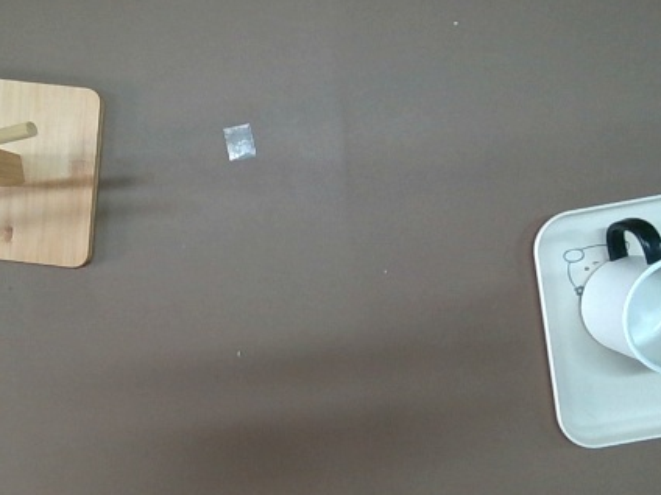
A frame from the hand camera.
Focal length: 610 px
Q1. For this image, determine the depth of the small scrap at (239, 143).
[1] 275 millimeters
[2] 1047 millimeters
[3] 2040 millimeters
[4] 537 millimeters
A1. 4

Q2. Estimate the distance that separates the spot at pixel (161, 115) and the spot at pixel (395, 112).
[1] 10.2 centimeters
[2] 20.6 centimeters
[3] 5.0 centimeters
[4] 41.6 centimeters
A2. 2

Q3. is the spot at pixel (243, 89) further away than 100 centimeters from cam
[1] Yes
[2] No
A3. 2

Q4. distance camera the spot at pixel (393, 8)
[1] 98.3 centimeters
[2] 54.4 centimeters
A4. 2

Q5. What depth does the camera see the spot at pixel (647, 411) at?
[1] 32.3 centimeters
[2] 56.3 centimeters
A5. 2

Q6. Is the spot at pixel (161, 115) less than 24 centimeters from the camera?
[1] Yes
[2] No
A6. 2

